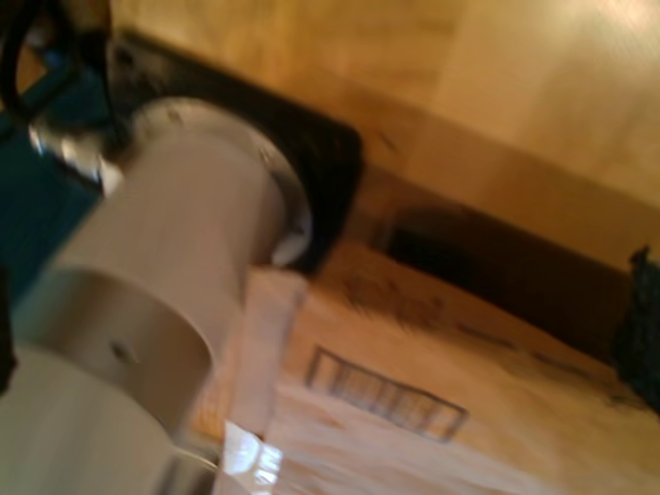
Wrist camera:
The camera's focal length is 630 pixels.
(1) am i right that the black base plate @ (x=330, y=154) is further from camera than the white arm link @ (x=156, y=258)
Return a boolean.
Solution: true
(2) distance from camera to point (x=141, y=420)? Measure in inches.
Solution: around 9.9 inches
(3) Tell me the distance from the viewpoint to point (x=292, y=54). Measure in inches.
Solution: around 12.3 inches
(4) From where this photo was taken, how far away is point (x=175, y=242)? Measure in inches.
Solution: around 11.5 inches
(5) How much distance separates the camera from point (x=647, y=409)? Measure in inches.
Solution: around 10.7 inches
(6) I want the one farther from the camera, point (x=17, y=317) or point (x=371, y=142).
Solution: point (x=371, y=142)
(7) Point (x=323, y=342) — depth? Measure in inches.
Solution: around 11.5 inches
